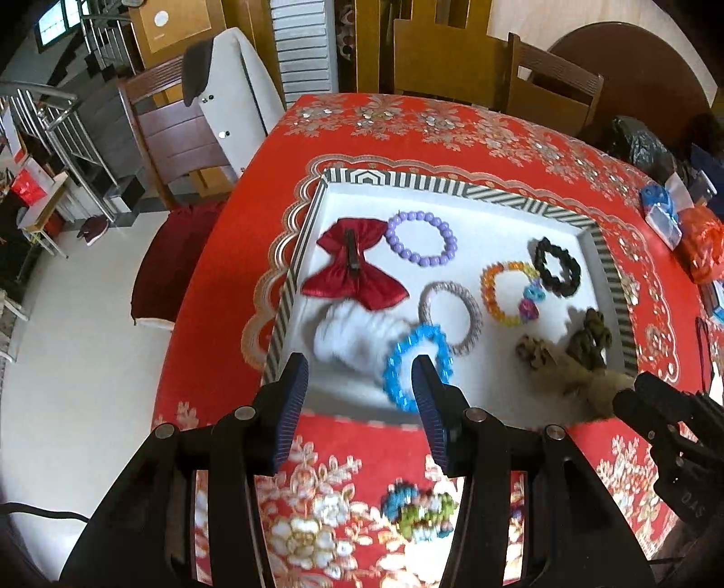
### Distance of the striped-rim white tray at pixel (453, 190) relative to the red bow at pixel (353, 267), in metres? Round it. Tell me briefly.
Estimated: 0.14 metres.

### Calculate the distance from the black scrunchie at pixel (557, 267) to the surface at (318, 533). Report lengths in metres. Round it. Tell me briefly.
Close to 0.33 metres.

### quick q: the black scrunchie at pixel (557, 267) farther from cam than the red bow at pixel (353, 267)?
yes

